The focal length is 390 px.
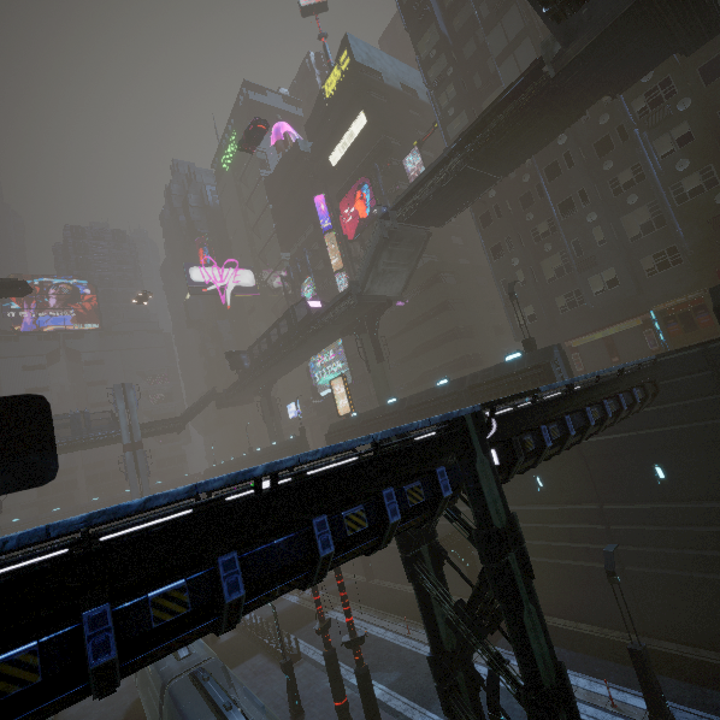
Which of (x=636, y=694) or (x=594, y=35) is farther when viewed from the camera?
(x=594, y=35)

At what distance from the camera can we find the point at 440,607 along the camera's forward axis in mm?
9474

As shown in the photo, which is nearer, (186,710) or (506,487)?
(186,710)

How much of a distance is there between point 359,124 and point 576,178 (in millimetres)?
27540

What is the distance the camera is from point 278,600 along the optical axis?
3458 cm

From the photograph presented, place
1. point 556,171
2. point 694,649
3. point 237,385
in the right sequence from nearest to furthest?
point 694,649
point 556,171
point 237,385

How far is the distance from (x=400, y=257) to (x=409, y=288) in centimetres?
1069

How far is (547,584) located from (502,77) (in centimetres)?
3579

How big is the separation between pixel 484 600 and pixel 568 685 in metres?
2.03

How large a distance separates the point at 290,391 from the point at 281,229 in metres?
30.0

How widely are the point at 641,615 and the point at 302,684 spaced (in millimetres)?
17642

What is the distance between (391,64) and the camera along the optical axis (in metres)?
49.3

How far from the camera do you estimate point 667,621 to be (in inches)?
645

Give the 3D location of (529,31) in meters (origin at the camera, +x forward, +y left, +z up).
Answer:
(28.27, -12.32, 23.82)

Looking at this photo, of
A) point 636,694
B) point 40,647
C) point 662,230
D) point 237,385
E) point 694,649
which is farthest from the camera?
point 237,385

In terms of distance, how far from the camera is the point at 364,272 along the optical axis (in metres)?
32.1

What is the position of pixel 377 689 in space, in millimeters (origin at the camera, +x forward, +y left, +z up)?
(18720, -875, -16352)

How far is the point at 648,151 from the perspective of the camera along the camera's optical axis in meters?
23.3

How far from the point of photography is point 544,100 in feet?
65.8

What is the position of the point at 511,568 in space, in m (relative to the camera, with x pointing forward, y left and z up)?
(7.53, -3.02, -4.18)

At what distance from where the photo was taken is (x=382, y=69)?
4765 cm

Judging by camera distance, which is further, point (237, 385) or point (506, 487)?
point (237, 385)

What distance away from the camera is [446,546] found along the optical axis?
23.2m
